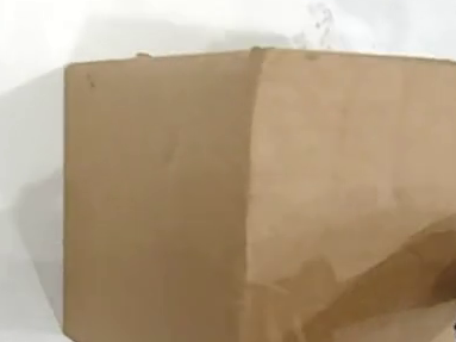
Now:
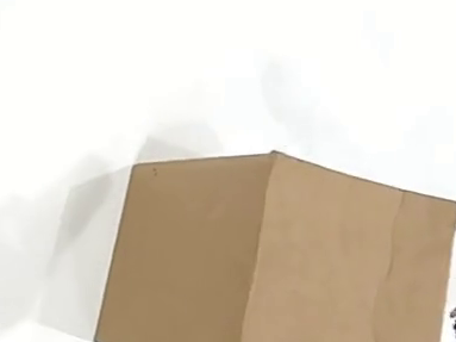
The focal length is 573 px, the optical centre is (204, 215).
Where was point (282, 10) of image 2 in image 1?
out of view
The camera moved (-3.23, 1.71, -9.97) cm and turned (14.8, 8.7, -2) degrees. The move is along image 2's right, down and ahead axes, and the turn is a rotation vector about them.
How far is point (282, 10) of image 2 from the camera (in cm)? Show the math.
Match in image 1: out of view, so can't triangulate
Depth ≈ 33.8 cm
